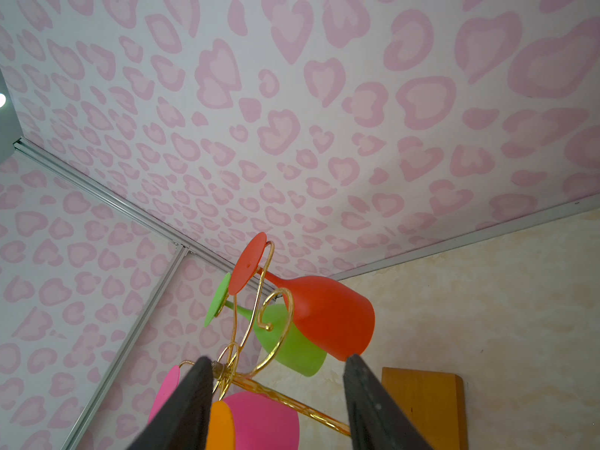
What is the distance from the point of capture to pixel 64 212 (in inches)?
27.72

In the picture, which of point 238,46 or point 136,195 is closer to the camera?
point 238,46

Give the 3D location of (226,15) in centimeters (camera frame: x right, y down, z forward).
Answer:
(-10.2, -27.0, 33.9)

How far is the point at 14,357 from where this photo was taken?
0.56 meters

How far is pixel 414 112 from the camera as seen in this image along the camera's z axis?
371 millimetres

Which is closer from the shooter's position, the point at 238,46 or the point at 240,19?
the point at 240,19

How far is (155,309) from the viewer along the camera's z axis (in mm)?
774

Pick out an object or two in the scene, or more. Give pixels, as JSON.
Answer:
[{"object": "wine glass rack", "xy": [306, 412]}]

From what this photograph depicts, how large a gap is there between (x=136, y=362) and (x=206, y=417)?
839mm

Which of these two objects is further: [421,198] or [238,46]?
[421,198]

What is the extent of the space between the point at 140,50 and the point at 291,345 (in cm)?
51.2

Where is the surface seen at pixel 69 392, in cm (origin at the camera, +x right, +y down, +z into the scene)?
(-60.6, 41.4, 60.0)

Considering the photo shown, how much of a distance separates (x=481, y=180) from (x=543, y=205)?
99 millimetres

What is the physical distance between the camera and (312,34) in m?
0.33

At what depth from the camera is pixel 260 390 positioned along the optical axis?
26.2cm

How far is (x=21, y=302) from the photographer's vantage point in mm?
595

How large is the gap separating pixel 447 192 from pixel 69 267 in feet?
3.17

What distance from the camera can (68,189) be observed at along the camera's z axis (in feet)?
2.38
